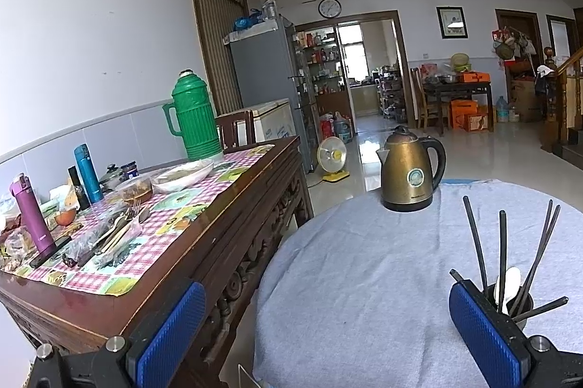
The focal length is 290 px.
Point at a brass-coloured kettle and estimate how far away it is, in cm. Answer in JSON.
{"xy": [408, 180], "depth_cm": 78.3}
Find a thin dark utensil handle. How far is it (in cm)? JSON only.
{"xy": [560, 302], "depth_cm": 19.7}
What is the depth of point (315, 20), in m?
4.18
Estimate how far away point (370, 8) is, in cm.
400.3
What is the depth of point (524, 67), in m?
3.90
